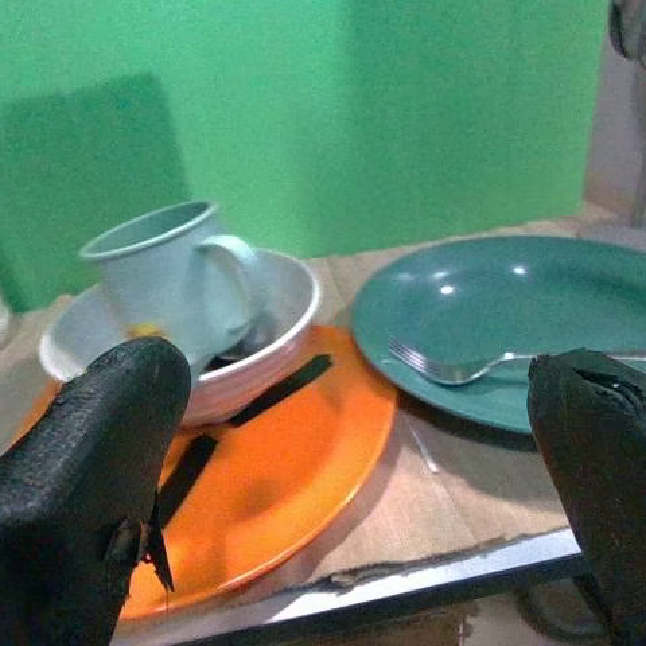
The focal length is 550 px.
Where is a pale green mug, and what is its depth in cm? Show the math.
Location: (182, 281)
Edges: (121, 322), (247, 244)
Size in pixels = sqrt((247 - 121)^2 + (322 - 244)^2) = 148 px
Real size: about 8.5 cm
Distance = focal length * real size / size in pixels = 550 * 8.5 / 148 = 31.6 cm
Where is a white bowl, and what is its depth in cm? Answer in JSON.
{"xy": [86, 329], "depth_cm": 33.0}
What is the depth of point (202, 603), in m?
0.239
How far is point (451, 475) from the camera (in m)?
0.281
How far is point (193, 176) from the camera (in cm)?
47.1
